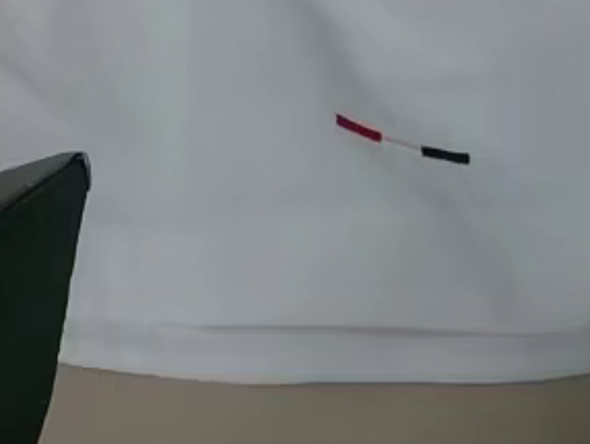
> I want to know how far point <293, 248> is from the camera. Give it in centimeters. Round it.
20 centimeters
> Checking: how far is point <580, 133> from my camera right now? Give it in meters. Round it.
0.19 meters
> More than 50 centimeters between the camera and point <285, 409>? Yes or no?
no
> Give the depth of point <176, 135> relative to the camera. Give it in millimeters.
229 millimeters
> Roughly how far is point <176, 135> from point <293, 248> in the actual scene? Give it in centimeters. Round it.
5 centimeters
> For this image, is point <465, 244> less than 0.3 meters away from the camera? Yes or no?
yes
